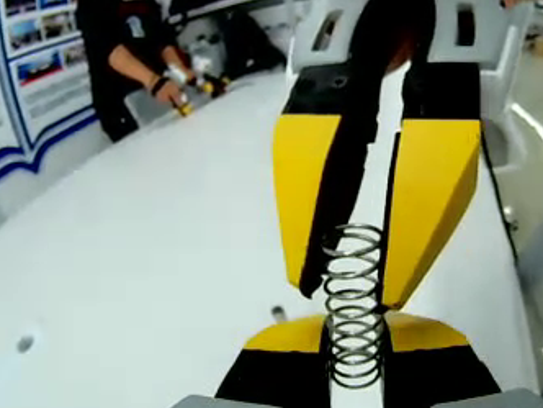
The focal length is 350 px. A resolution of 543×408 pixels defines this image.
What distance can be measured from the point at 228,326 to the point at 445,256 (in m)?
0.26

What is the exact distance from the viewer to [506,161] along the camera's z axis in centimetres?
93.5

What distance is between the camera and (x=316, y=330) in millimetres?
97

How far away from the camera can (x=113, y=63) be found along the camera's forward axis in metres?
1.22

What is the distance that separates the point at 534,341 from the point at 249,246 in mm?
373

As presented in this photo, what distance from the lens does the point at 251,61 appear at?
2219mm

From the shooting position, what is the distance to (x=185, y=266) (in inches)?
18.87

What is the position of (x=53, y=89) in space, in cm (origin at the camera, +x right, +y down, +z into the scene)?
(-154.5, -68.7, 195.1)

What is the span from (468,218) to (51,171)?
94.83 inches

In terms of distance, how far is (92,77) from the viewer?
4.296 feet

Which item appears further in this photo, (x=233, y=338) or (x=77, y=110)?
(x=77, y=110)

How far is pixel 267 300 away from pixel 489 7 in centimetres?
35.7

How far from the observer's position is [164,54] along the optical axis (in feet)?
4.47

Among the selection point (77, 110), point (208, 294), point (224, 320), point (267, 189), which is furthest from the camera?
point (77, 110)

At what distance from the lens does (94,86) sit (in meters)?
1.33

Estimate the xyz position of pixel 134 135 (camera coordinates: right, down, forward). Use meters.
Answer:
(-0.548, -0.248, 1.279)

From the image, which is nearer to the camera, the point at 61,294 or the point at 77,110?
the point at 61,294

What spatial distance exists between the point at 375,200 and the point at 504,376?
0.32 m

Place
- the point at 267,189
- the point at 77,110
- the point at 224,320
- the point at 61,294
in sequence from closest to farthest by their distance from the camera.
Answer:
1. the point at 224,320
2. the point at 61,294
3. the point at 267,189
4. the point at 77,110

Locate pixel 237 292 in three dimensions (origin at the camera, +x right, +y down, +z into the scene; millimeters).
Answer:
(-43, 106, 410)

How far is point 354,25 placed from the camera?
110mm

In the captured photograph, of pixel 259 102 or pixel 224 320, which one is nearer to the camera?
pixel 224 320

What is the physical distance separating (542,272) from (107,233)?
2.250 feet
